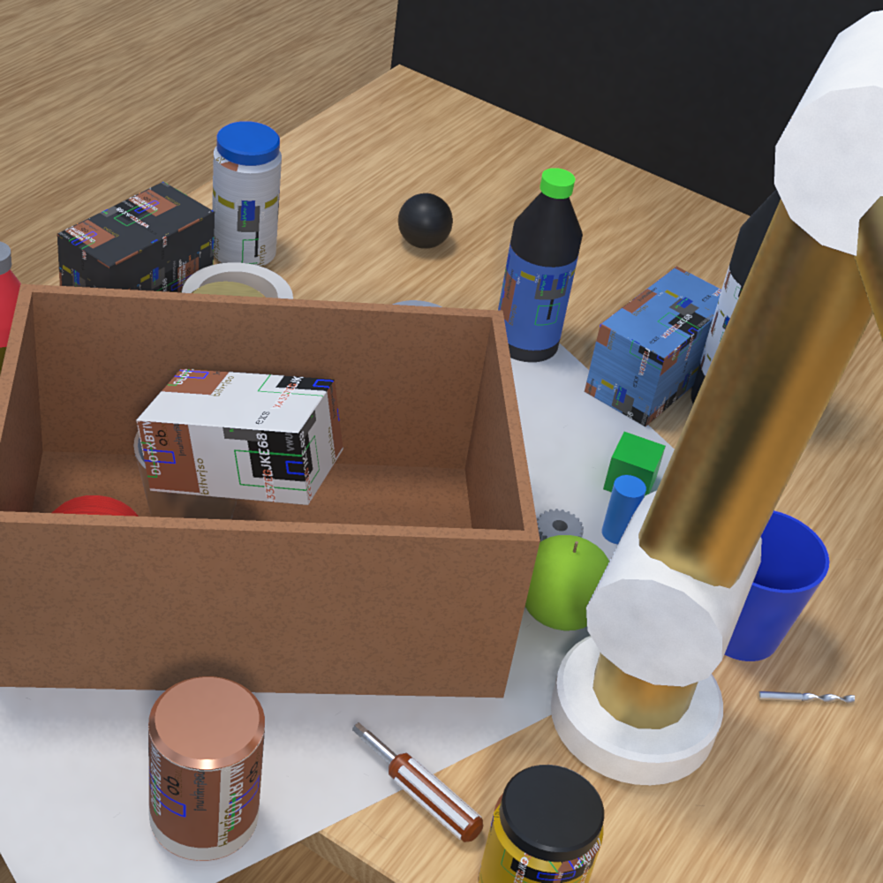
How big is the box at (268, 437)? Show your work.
Physical size ≈ 15.3 cm
Endpoints: (139, 429), (341, 443)
Apparent size = √((341 − 139)² + (443 − 429)²) = 202 px
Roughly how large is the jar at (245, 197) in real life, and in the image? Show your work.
Physical size ≈ 13.6 cm
Endpoints: (242, 262), (249, 122)
Apparent size = √((249 − 242)² + (262 − 122)²) = 140 px
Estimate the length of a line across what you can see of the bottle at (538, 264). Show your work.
Physical size ≈ 6.3 cm
Endpoints: (507, 258), (574, 271)
Apparent size = √((574 − 507)² + (271 − 258)²) = 68 px
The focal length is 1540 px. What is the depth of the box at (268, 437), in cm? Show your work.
Distance from the camera = focal length × physical size ÷ apparent size = 1540 × 15.3 ÷ 202 = 116.6 cm
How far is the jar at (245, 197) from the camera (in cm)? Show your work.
Distance from the camera = focal length × physical size ÷ apparent size = 1540 × 13.6 ÷ 140 = 149.6 cm
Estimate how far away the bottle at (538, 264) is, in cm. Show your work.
Distance from the camera = focal length × physical size ÷ apparent size = 1540 × 6.3 ÷ 68 = 142.7 cm
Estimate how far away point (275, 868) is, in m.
1.74
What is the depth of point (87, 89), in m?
2.94
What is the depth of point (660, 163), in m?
1.75
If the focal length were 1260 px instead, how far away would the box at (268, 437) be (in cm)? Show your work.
Distance from the camera = focal length × physical size ÷ apparent size = 1260 × 15.3 ÷ 202 = 95.4 cm
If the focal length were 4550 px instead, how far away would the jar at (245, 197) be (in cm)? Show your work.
Distance from the camera = focal length × physical size ÷ apparent size = 4550 × 13.6 ÷ 140 = 442.0 cm
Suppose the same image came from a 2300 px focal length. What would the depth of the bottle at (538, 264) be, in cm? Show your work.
Distance from the camera = focal length × physical size ÷ apparent size = 2300 × 6.3 ÷ 68 = 213.1 cm
